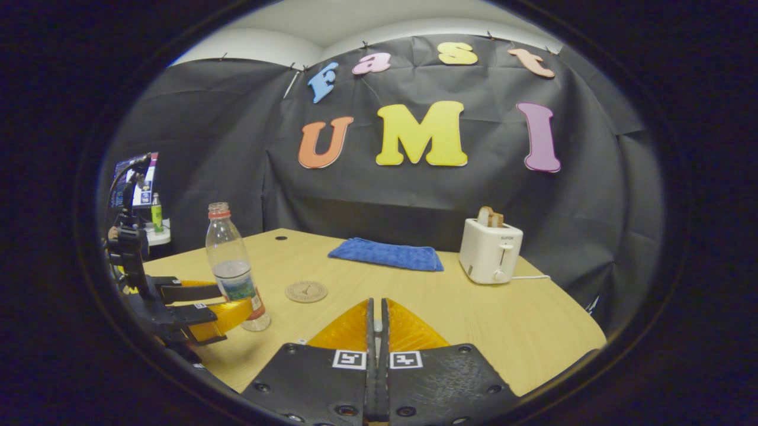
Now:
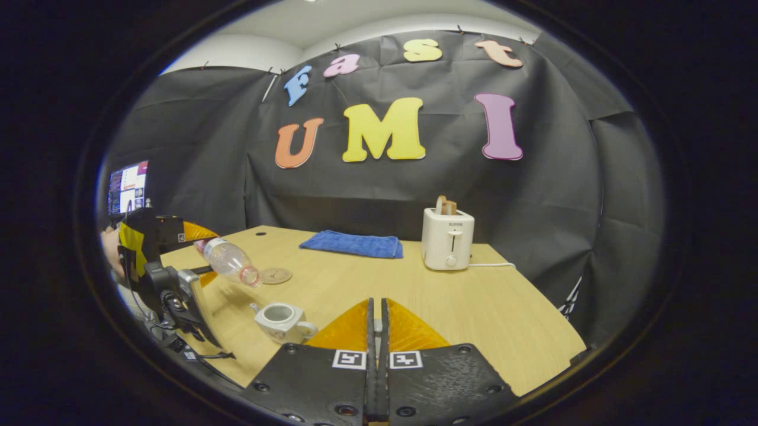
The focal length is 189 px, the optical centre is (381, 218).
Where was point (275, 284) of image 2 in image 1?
[310, 302]
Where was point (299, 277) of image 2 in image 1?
[337, 294]
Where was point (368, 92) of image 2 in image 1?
[404, 92]
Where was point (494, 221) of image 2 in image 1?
[531, 233]
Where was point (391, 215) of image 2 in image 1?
[428, 223]
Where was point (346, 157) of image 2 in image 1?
[379, 160]
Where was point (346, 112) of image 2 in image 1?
[380, 112]
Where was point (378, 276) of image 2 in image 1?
[422, 290]
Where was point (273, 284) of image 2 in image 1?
[308, 302]
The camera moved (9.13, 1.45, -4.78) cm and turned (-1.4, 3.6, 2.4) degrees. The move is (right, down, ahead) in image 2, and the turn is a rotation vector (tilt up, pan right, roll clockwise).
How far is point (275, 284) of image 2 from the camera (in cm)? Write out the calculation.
In image 1: (310, 302)
Lens distortion: too large to triangulate
Depth by eye ≈ 36.8 cm
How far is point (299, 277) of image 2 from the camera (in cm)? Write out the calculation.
In image 1: (337, 294)
Lens distortion: too large to triangulate
Depth by eye ≈ 42.1 cm
